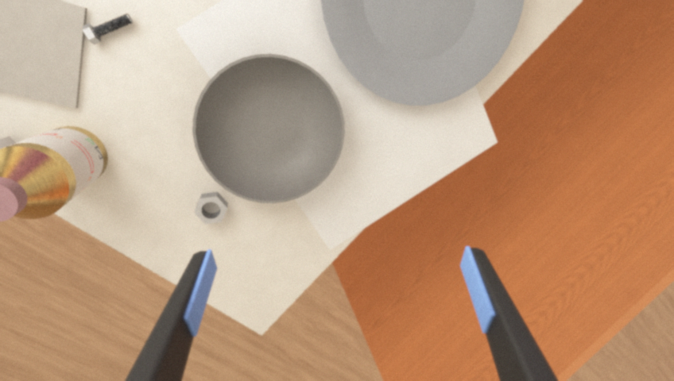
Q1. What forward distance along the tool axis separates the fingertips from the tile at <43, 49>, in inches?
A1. 11.0 in

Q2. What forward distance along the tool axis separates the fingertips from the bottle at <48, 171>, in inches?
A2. 6.4 in

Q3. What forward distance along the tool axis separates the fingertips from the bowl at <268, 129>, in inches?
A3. 11.7 in

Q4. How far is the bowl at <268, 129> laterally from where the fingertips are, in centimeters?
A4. 7.7 cm to the left

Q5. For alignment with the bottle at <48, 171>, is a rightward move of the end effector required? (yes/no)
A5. no

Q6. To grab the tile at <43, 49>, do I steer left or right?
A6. left

